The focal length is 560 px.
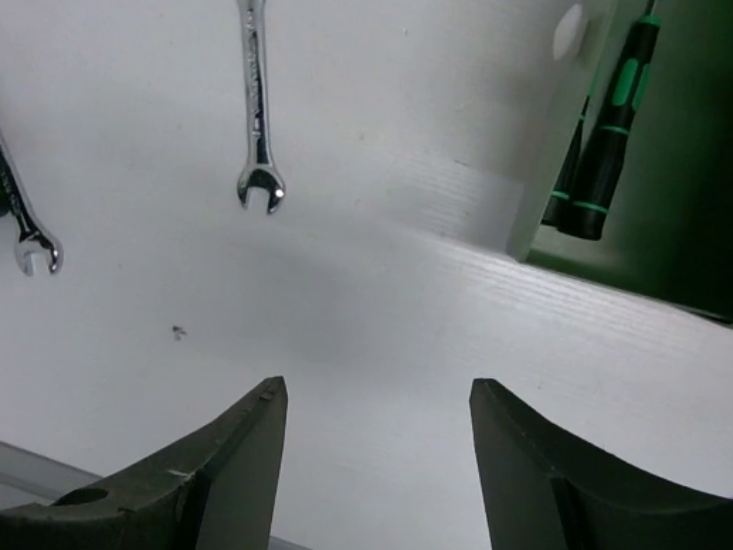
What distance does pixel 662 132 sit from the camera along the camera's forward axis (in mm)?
269

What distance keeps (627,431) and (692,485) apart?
0.056 meters

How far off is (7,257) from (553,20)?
36.9 cm

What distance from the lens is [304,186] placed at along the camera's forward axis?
345mm

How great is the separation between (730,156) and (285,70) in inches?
9.67

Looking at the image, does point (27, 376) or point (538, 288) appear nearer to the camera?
point (538, 288)

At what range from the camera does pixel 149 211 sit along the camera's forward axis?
1.166 ft

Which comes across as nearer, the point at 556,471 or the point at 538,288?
the point at 556,471

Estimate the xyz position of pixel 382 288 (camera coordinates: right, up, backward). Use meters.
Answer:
(0.010, -0.009, -0.347)

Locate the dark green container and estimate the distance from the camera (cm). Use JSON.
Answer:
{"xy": [716, 143], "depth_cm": 26.7}

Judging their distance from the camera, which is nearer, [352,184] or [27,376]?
[352,184]

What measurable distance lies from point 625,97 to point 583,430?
20.5cm

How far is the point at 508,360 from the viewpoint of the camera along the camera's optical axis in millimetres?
344

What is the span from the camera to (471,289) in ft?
1.123

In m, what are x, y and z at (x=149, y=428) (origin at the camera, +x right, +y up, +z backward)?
(-0.145, -0.103, -0.371)

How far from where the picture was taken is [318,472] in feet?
1.192

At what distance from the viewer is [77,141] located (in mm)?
355

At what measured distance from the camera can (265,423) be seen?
123 mm
